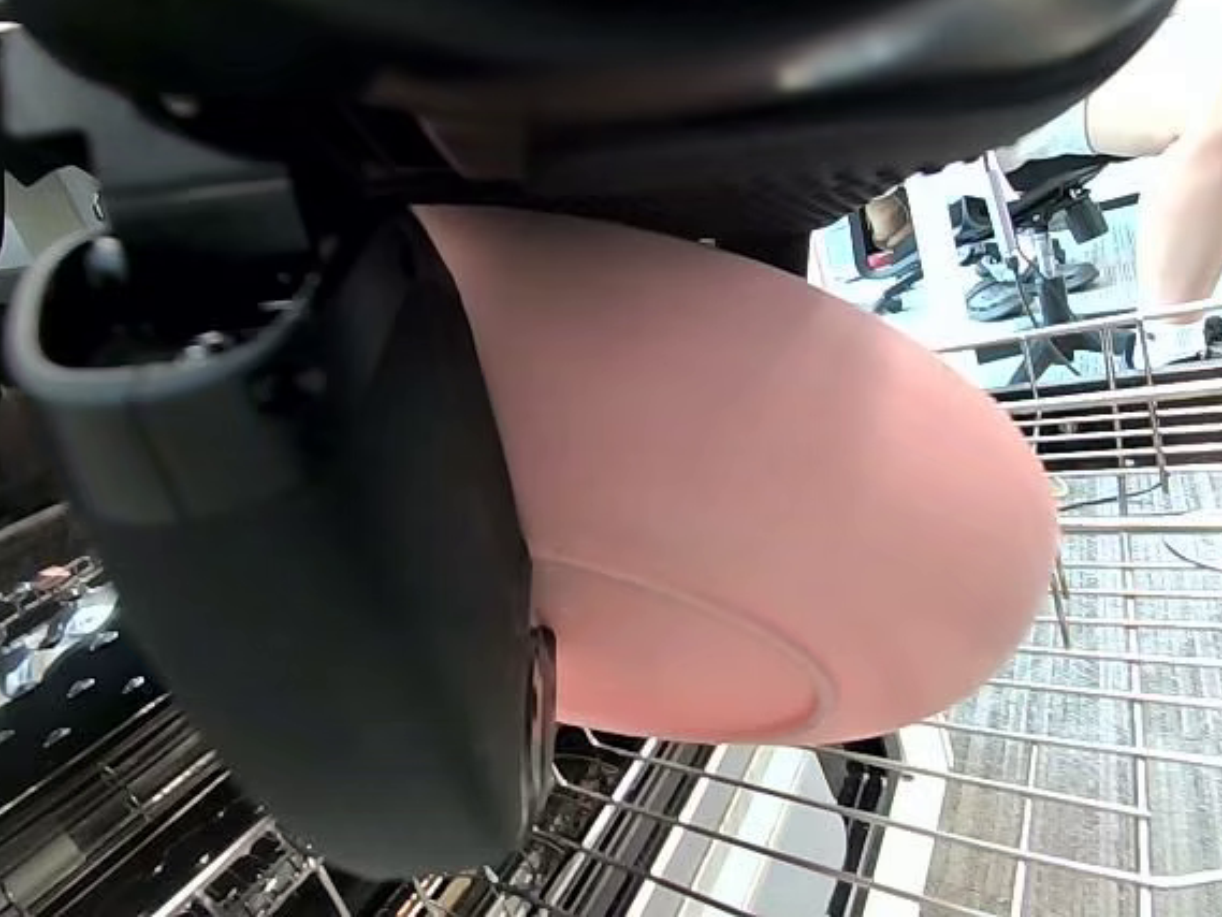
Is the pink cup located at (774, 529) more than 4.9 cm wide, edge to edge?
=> yes
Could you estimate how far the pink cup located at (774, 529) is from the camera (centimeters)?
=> approx. 8.9 cm
